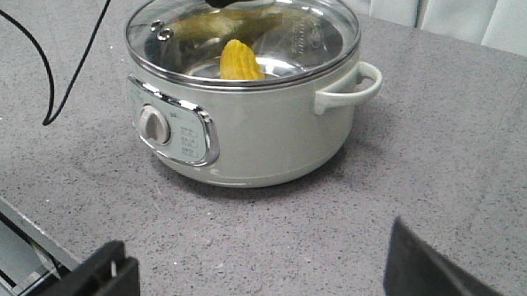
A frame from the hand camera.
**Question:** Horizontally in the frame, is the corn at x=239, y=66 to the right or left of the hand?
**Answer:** Left

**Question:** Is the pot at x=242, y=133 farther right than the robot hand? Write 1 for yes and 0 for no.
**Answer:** 0

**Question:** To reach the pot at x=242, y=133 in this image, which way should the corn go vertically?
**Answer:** Down

